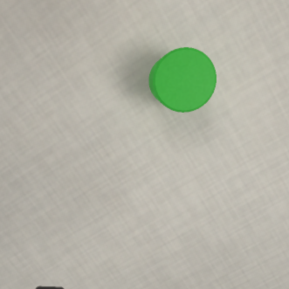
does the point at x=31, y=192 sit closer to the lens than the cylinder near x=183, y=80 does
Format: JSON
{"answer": false}
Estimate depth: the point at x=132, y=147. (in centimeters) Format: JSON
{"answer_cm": 21.9}
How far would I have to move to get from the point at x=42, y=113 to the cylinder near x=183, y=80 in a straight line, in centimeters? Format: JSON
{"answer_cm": 11.3}
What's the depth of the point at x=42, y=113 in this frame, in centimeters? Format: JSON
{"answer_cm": 21.0}
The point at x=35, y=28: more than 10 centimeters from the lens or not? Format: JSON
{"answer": true}
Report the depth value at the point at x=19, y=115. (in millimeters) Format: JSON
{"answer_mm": 210}
